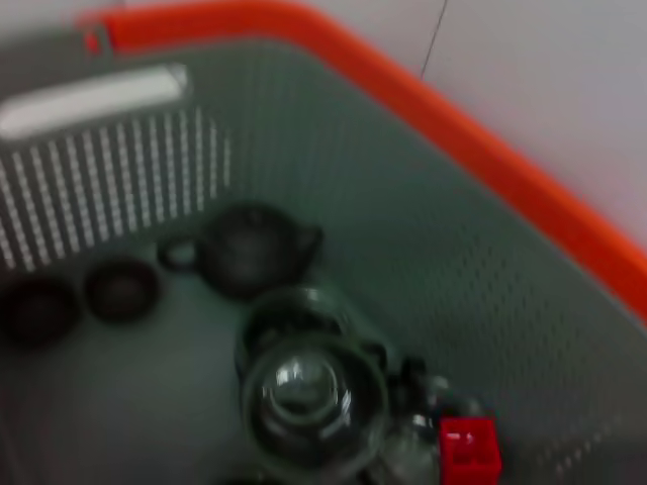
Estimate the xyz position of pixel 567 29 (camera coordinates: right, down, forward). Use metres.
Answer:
(0.120, -0.109, 0.312)

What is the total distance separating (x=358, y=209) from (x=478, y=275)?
0.10 meters

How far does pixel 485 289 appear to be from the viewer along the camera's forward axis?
33.9 cm

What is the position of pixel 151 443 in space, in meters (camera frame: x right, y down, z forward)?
(-0.105, 0.116, 0.363)

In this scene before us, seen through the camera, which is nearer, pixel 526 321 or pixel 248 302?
pixel 526 321

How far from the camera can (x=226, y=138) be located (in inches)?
16.13

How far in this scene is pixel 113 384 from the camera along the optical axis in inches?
15.06

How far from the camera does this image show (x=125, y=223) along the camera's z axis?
16.13 inches

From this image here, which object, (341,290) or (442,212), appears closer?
(442,212)

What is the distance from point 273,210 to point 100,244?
11.7cm

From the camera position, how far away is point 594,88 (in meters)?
0.31

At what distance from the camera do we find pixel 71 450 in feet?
1.15

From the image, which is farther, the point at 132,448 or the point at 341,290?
the point at 341,290

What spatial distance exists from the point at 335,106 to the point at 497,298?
14.8cm

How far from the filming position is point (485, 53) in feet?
1.17

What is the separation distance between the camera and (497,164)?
29.7 cm

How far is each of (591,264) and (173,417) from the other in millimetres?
253

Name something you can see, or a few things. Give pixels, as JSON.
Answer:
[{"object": "red block", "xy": [470, 451]}]
